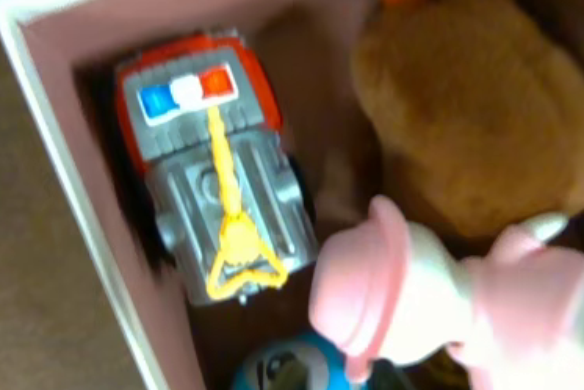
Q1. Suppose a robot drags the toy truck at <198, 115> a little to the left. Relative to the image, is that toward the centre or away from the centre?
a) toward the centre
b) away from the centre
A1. b) away from the centre

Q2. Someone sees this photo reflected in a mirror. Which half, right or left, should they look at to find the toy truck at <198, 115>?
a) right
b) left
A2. a) right

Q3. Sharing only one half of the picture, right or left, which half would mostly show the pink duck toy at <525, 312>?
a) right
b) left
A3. a) right

